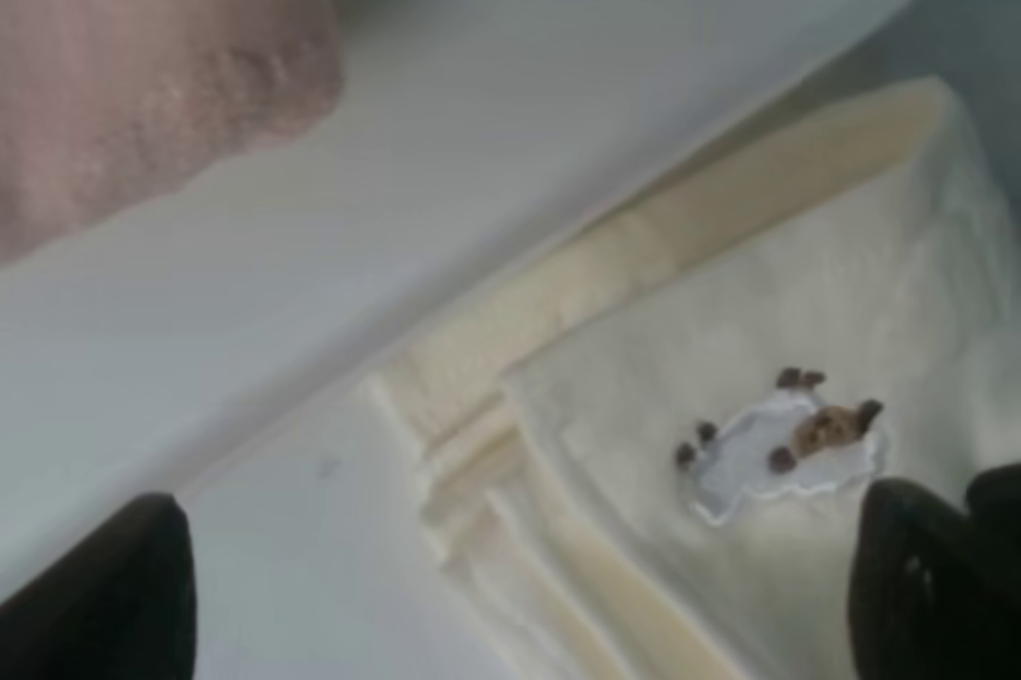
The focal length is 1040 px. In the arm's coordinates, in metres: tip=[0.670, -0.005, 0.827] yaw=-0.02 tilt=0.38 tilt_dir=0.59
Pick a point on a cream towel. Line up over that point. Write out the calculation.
Cream towel: pixel (441, 396)
Going straight down, the gripper lands at: (368, 361)
Gap right in the picture ≈ 0.014 m
Gap up in the picture ≈ -0.009 m
Picture right, in the arm's axes = (cos(yaw), sin(yaw)) = (cos(-0.02), sin(-0.02)) = (1.000, -0.020)
Picture up, in the arm's axes = (-sin(yaw), cos(yaw)) = (0.020, 1.000)
Move = gap right × picture right + gap up × picture up = 0.014 × (1.000, -0.020) + (-0.009) × (0.020, 1.000) = (0.014, -0.009) m
Target = tip + move = (0.670, -0.005) + (0.014, -0.009) = (0.684, -0.014) m
Length of the move = √(0.014² + (-0.009)²) = 0.017 m
Already lined up (within 0.02 m)? 0.017 < 0.02, so yes
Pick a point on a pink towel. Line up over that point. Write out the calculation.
Pink towel: pixel (127, 21)
Going straight down, the gripper lands at: (368, 361)
Gap right in the picture ≈ -0.039 m
Gap up in the picture ≈ 0.058 m
Picture right, in the arm's axes = (cos(yaw), sin(yaw)) = (cos(-0.02), sin(-0.02)) = (1.000, -0.020)
Picture up, in the arm's axes = (-sin(yaw), cos(yaw)) = (0.020, 1.000)
Move = gap right × picture right + gap up × picture up = -0.039 × (1.000, -0.020) + 0.058 × (0.020, 1.000) = (-0.038, 0.059) m
Target = tip + move = (0.670, -0.005) + (-0.038, 0.059) = (0.632, 0.054) m
Length of the move = √((-0.038)² + 0.059²) = 0.070 m
Already lined up (within 0.02 m)? 0.070 ≥ 0.02, so no
